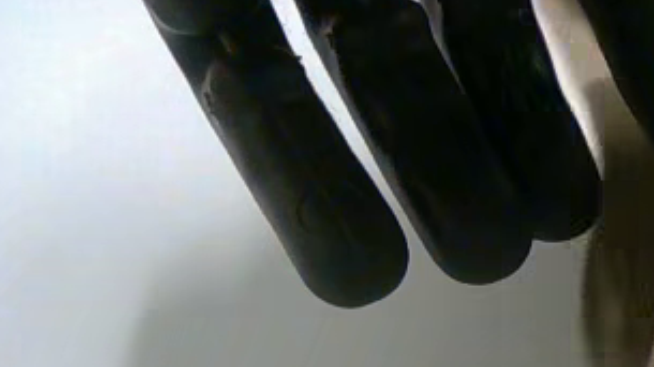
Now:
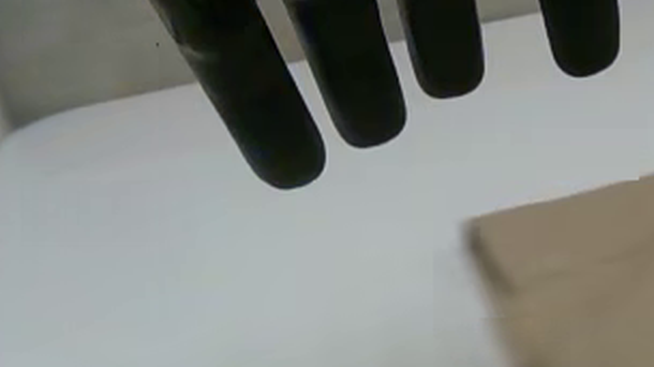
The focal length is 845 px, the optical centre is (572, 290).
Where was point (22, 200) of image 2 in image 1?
out of view
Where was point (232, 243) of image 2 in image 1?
[125, 34]
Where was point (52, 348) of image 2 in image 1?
out of view
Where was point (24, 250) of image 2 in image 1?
out of view
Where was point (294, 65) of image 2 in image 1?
out of view
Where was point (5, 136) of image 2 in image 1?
out of view
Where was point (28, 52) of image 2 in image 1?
out of view
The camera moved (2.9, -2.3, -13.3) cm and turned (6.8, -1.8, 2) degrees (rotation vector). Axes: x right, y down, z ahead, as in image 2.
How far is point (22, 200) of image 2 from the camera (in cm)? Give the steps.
In image 1: out of view, so can't triangulate
Depth ≈ 52.9 cm
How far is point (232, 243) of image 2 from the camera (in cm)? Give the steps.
In image 1: (125, 34)
Lens distortion: small
Corrected for the turn = (125, 34) rotated by (-6.8, 1.8, -2) degrees = (163, 158)
Shift in y = 158 − 243 = -85 px
Pixels from centre = 158 − 290 = -132 px
Depth = (focal length × move down − pixels from centre × move ahead) ÷ shift = (845 × (-2.3) − (-132) × (-13.3)) ÷ (-85) = (-1943.5 − 1755.6) ÷ (-85) = -3699.1 ÷ (-85) = 43.5 cm
